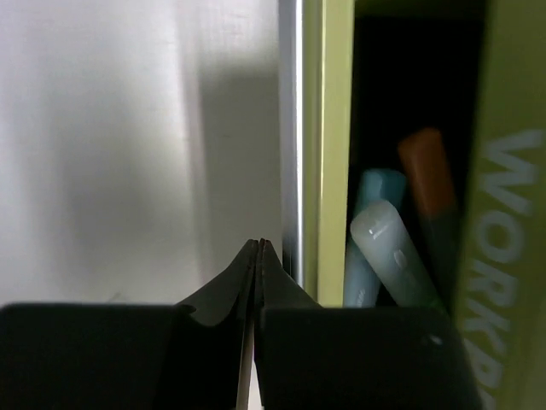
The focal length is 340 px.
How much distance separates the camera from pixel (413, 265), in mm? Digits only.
146
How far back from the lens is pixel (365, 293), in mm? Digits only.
158
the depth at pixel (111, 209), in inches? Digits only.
8.8
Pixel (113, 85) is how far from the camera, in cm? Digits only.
20.5
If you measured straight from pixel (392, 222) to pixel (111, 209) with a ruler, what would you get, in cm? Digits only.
18.0
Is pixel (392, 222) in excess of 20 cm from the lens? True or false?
false
